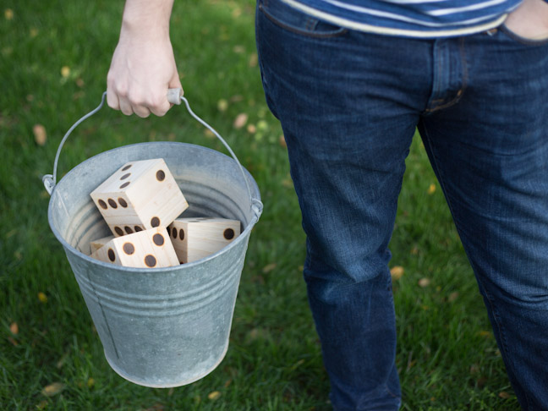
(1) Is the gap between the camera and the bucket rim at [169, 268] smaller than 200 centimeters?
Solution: Yes.
